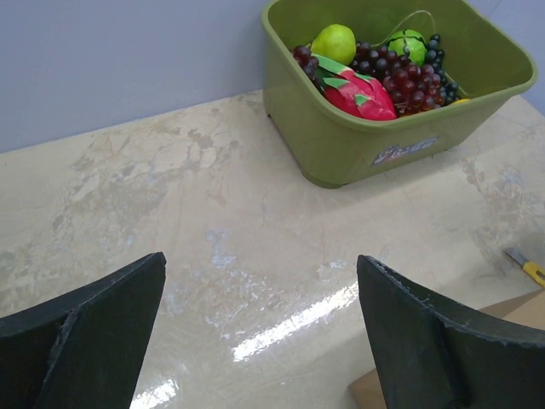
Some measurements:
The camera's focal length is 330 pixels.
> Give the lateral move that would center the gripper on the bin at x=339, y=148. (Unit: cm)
Maybe 8.8 cm to the right.
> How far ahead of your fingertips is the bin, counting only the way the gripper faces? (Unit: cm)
The bin is 25.8 cm ahead.
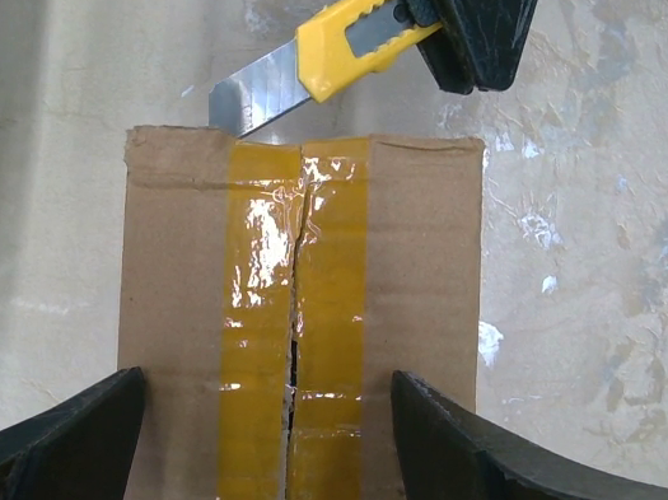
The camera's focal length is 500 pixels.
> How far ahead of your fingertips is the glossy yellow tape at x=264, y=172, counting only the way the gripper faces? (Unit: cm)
The glossy yellow tape at x=264, y=172 is 4.7 cm ahead.
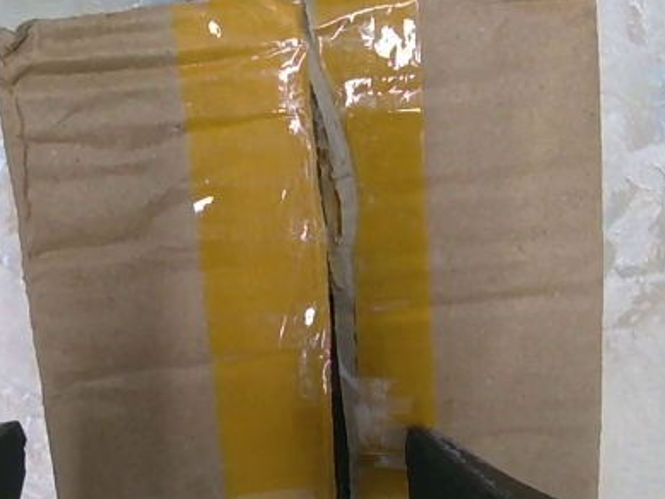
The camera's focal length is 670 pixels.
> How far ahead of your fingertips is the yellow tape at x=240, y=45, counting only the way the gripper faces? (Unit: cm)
The yellow tape at x=240, y=45 is 3.4 cm ahead.
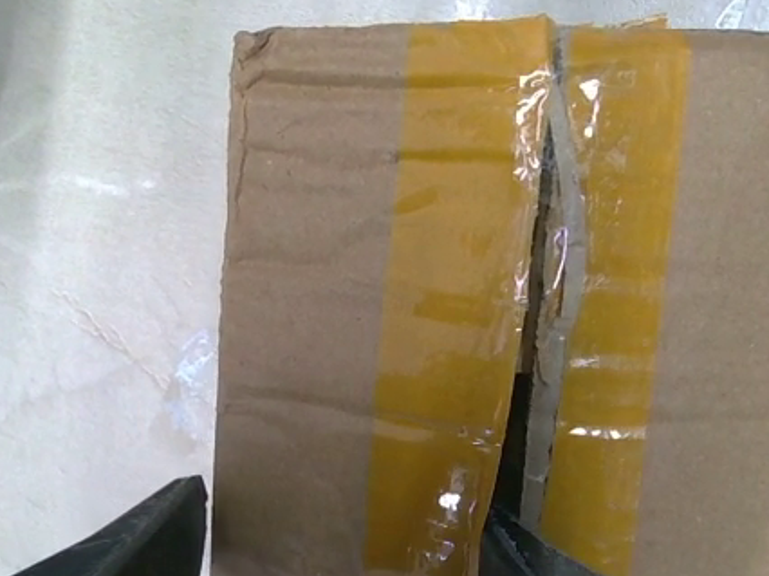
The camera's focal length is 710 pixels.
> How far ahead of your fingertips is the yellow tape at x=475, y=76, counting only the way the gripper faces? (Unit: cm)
The yellow tape at x=475, y=76 is 3.8 cm ahead.
